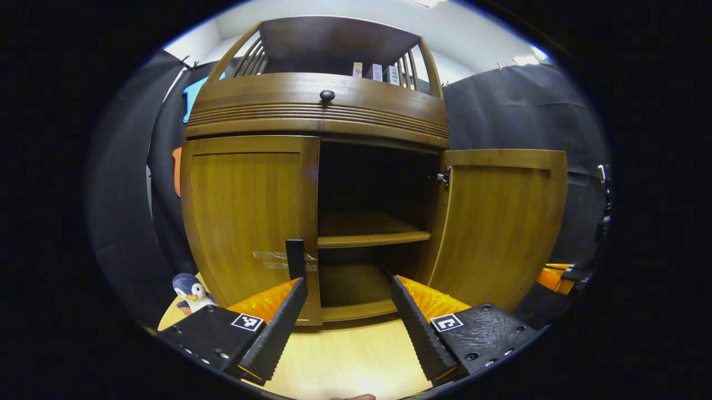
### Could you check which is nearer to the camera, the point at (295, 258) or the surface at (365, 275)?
the point at (295, 258)

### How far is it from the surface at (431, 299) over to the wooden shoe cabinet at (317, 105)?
about 33.3 cm

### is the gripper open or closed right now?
it's open

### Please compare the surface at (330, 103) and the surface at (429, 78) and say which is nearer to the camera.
the surface at (330, 103)

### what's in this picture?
a fisheye view of a gripper in front of a brown wooden cabinet with its right door open, showing empty-looking shelves inside.

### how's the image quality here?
fairly clear, with strong fisheye distortion and dark edges

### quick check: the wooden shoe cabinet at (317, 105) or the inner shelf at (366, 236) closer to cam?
the wooden shoe cabinet

